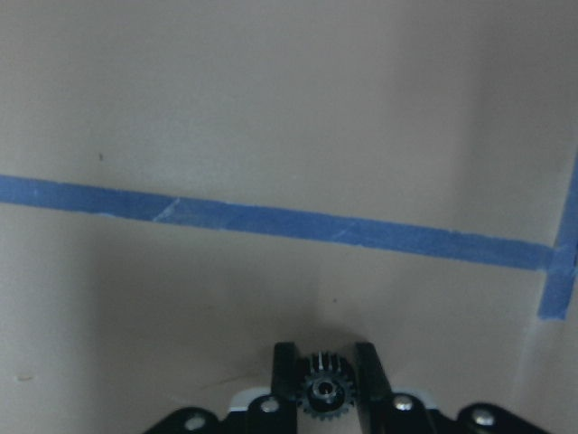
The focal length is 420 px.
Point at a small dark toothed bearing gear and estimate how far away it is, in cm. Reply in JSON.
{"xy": [328, 386], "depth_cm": 14.9}
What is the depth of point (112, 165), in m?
0.15
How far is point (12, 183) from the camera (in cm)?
14.8
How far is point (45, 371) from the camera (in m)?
0.16
